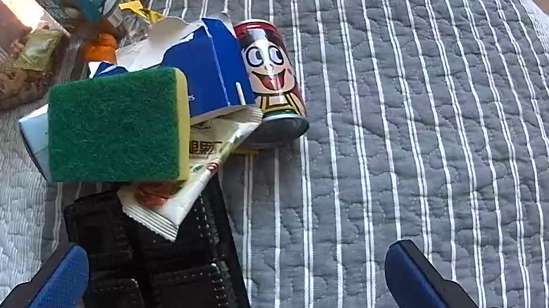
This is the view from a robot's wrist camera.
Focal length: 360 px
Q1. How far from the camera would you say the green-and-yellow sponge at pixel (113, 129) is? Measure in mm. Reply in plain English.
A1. Relative to the camera, the green-and-yellow sponge at pixel (113, 129) sits at a depth of 183 millimetres.

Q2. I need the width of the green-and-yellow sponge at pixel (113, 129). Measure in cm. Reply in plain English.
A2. The span of the green-and-yellow sponge at pixel (113, 129) from edge to edge is 5.8 centimetres.

